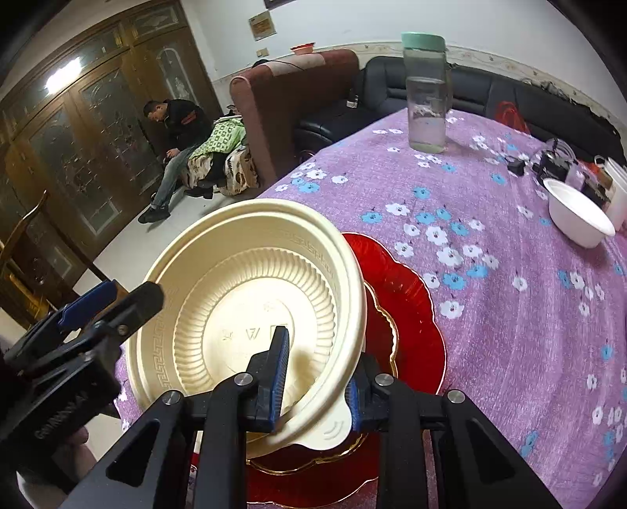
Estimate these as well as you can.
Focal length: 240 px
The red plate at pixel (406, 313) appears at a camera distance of 0.142 m.
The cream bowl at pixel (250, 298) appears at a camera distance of 0.155 m.
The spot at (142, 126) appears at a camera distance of 1.862 m.
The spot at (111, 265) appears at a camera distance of 1.768 m.
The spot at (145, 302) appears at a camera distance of 0.105 m.
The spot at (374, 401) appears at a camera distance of 0.071 m.
